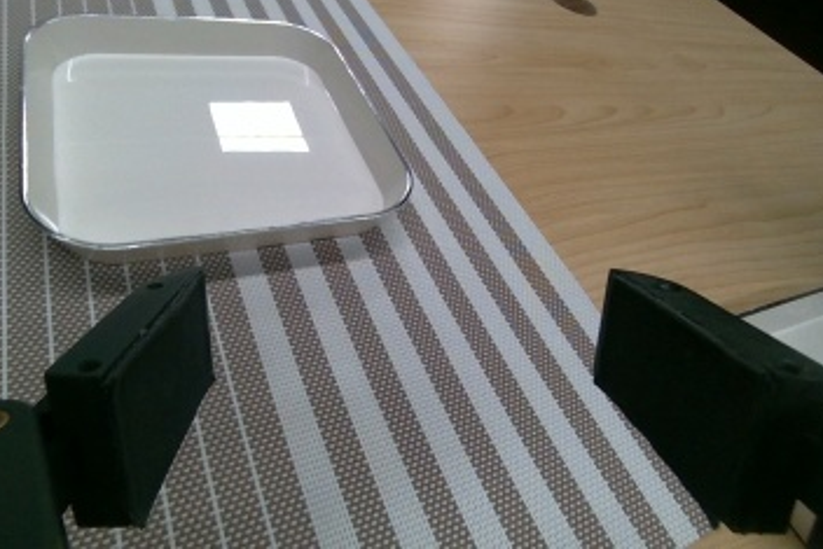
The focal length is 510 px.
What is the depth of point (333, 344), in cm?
18.2
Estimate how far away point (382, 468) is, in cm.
15.9
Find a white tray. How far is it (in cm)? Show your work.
Location: (206, 143)
Edges: (24, 139), (389, 139)
Apparent size = 389 − 24 = 365 px
Real size ≈ 15.2 cm
Distance from the camera = focal length × real size ÷ apparent size = 510 × 15.2 ÷ 365 = 21.2 cm
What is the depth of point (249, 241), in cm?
19.5
